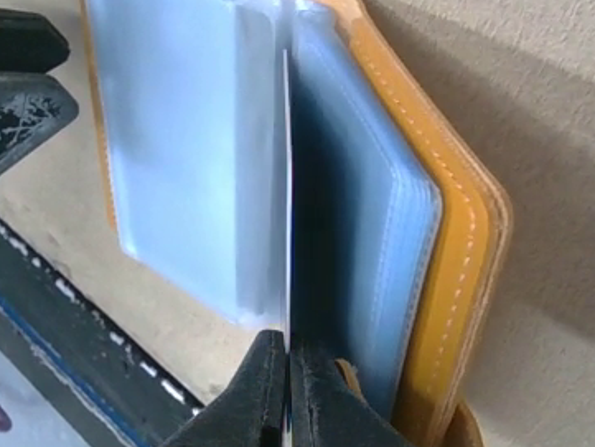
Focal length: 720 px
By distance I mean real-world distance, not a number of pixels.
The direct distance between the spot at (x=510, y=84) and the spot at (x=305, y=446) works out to 3 inches.
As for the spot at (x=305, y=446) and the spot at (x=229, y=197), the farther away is the spot at (x=229, y=197).
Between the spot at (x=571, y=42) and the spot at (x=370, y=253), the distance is 2 inches.
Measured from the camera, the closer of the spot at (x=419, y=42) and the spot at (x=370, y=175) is the spot at (x=370, y=175).
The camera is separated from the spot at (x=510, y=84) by 5 inches.
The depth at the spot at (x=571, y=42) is 5 inches.
